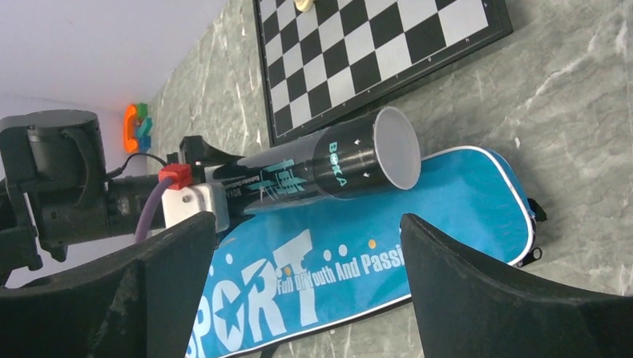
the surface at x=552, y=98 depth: 26.0 cm
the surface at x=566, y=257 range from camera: 25.2 cm
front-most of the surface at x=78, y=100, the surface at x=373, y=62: the surface at x=373, y=62
